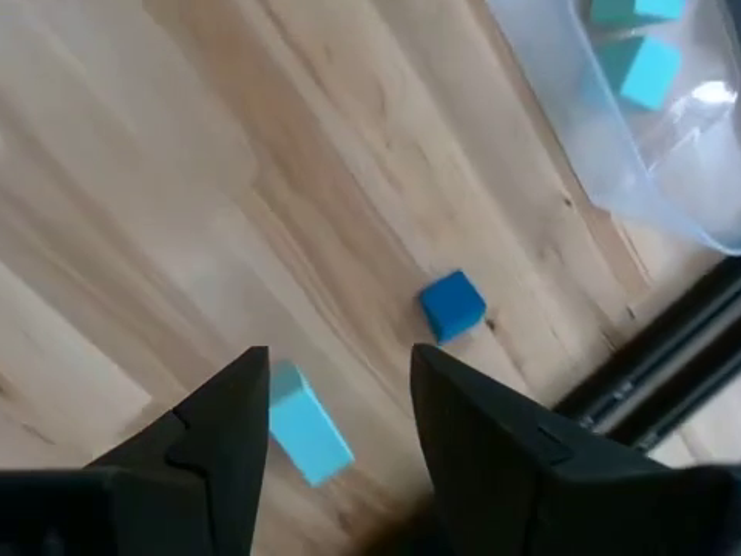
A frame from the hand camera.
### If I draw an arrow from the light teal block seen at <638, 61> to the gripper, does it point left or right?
Left.

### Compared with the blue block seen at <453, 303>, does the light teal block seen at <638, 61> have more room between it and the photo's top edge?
No.

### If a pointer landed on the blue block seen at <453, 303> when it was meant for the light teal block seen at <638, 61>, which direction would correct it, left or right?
Right.

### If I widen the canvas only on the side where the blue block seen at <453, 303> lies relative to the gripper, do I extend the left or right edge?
Right.

